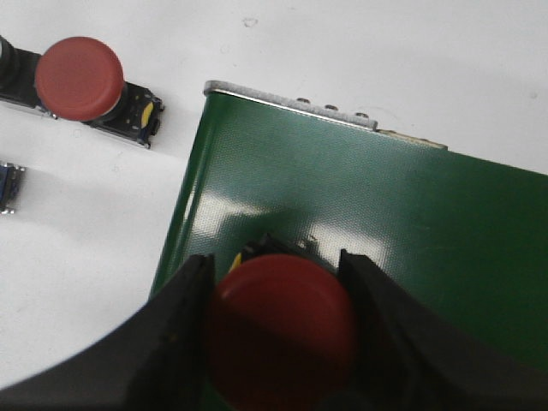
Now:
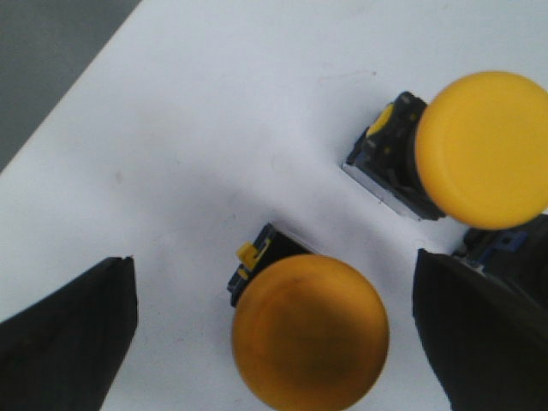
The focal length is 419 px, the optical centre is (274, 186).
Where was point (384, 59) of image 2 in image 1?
[12, 33]
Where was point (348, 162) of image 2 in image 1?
out of view
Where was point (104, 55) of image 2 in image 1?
out of view
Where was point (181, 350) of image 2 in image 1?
out of view
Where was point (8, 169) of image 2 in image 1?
out of view
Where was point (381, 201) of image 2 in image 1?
[43, 118]
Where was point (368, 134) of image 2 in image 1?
out of view
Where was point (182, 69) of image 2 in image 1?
out of view
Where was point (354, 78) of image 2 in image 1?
out of view
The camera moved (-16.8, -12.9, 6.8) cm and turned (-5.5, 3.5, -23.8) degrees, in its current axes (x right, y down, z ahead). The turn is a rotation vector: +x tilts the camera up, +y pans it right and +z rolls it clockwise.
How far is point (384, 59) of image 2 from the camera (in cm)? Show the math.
Same point in image 1: (12, 33)
Lens distortion: small
Without the rotation = (12, 33) rotated by (5.5, -3.5, 23.8) degrees = (62, -129)
Disparity in x = 62 - 384 = -322 px
Pixels from centre = 62 - 274 = -212 px
Depth = (focal length * move right - pixels from centre * move ahead) / disparity = (419 * (-16.8) - (-212) * 6.8) / (-322) = (-7039.2 - (-1441.6)) / (-322) = -5597.6 / (-322) = 17.4 cm
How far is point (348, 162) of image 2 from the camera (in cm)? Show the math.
Same point in image 1: out of view, so can't triangulate
Depth by eye ~ 16.0 cm
